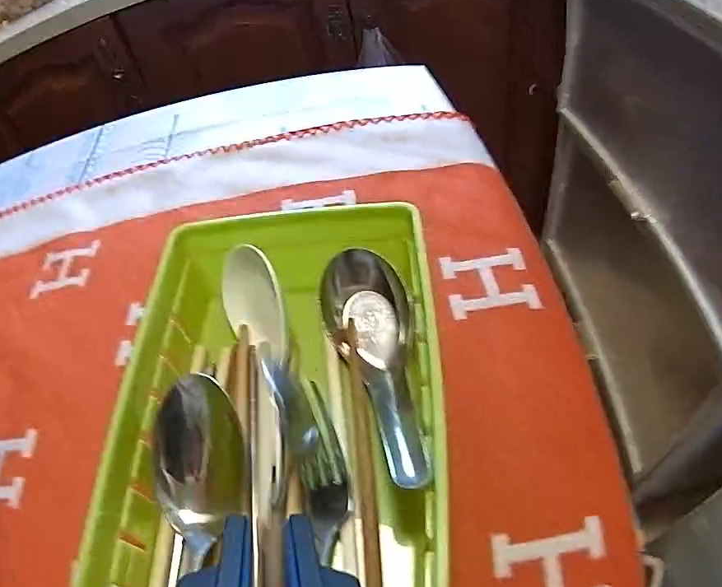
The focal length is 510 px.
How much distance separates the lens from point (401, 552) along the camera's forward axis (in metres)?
0.165

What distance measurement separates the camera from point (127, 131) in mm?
444

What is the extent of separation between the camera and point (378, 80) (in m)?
0.449

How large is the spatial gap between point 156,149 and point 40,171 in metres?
0.141

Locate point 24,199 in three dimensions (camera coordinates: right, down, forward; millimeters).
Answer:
(-303, -103, 389)

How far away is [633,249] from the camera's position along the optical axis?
2.327 feet

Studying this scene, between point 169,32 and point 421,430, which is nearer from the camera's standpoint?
point 421,430

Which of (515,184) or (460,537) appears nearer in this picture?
(460,537)

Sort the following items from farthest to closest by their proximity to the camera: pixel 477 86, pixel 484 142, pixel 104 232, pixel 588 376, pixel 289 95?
pixel 484 142 > pixel 477 86 > pixel 289 95 > pixel 104 232 > pixel 588 376

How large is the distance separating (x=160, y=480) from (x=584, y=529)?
164 millimetres

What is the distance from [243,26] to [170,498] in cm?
78.0

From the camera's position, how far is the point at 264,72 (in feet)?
2.612

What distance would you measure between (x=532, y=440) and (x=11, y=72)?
945mm

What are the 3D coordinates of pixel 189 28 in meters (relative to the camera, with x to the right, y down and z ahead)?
(-0.251, -0.451, 0.717)

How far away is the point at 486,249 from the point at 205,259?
0.490ft

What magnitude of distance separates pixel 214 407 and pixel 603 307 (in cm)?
82.7

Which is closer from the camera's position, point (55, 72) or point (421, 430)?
point (421, 430)

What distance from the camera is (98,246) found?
31.2 cm

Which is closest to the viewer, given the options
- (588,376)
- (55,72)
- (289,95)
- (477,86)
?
(588,376)

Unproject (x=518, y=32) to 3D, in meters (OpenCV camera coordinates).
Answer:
(0.293, -0.470, 0.781)

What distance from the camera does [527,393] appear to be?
210mm

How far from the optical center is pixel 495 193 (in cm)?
30.9

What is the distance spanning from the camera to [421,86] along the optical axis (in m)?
0.436
